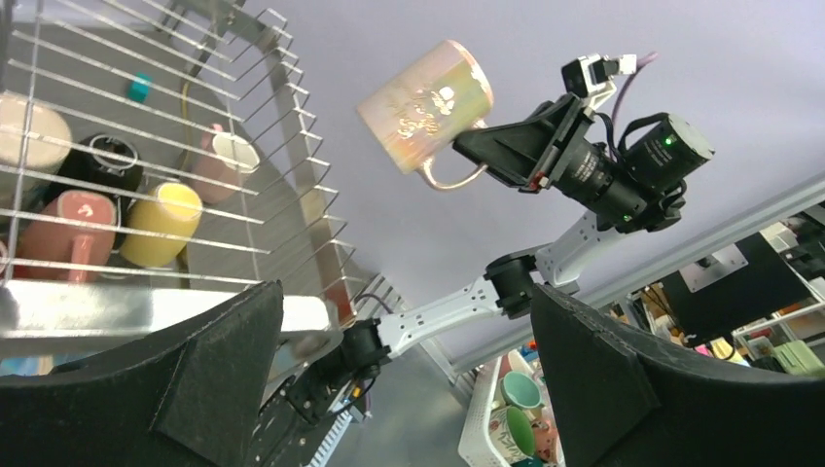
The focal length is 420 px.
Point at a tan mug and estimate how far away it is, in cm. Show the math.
Location: (431, 104)
Endpoints: (386, 151), (485, 77)
Span in the image = √((485 − 386)² + (151 − 77)²) = 124 px
Actual span ≈ 11.3 cm
Depth = focal length × actual span / span in the image = 420 × 11.3 / 124 = 38.3 cm
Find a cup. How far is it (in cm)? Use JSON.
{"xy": [164, 216], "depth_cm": 49.6}
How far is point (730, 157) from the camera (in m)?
0.677
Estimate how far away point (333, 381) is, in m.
0.700
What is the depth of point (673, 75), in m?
0.668
